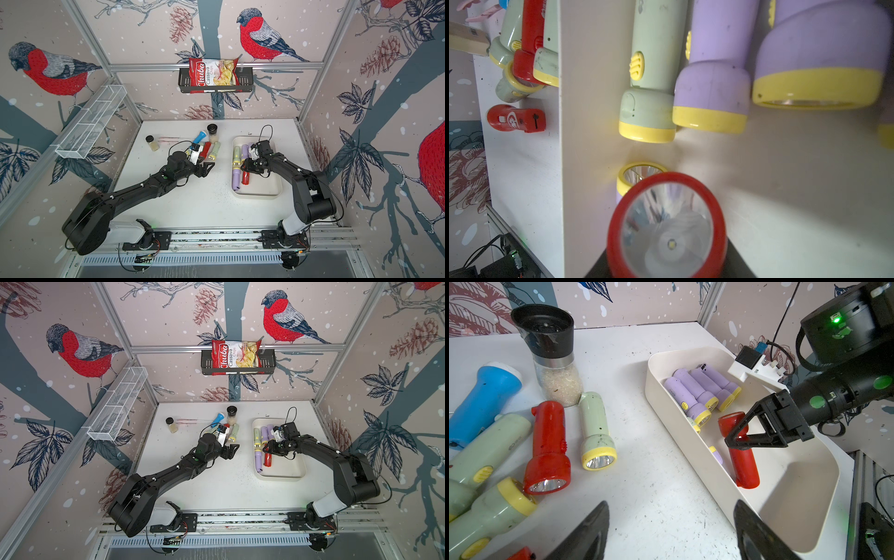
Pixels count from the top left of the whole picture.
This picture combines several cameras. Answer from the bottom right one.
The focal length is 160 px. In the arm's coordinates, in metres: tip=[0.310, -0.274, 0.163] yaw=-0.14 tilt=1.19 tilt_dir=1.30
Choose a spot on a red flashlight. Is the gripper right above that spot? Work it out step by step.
Red flashlight: at (744, 464)
Going straight down, the gripper lands at: (635, 533)
Gap right in the image: about 0.156 m
Gap up in the image: about 0.087 m
Image right, in the arm's axes = (cos(yaw), sin(yaw)) = (cos(-0.14), sin(-0.14)) = (0.990, -0.140)
Image up, in the arm's axes = (-sin(yaw), cos(yaw)) = (0.140, 0.990)
Move = gap right * image right + gap up * image up = 0.156 * (0.990, -0.140) + 0.087 * (0.140, 0.990) = (0.167, 0.064) m
Target = tip + move = (0.310, -0.274) + (0.167, 0.064) = (0.477, -0.210) m
Length of the move = sqrt(0.167^2 + 0.064^2) = 0.179 m
Lined up (within 0.02 m)? 0.179 >= 0.02, so no
